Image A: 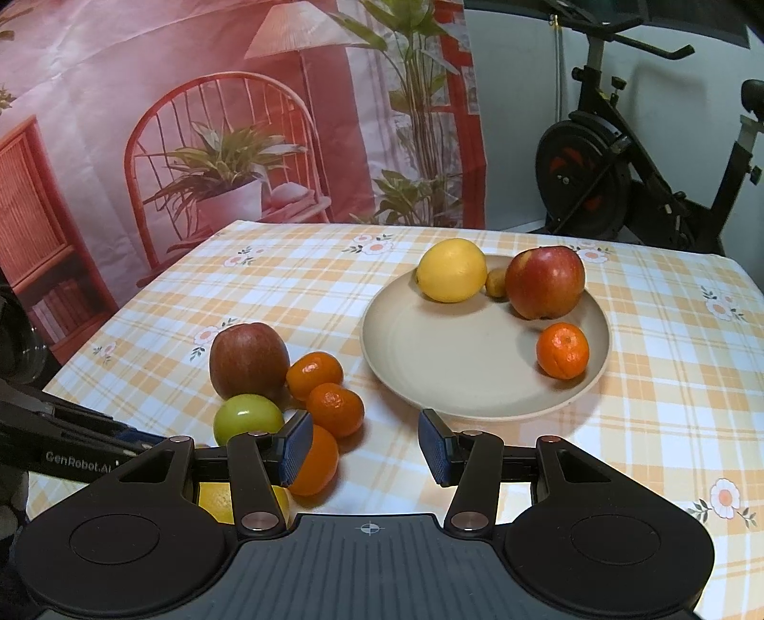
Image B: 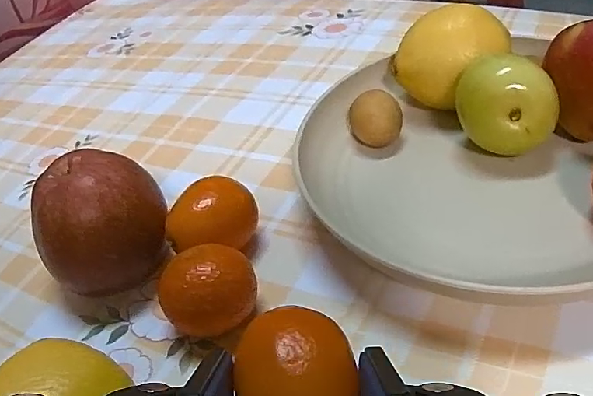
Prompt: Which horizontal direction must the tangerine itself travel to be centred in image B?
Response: right

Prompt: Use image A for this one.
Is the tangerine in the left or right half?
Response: right

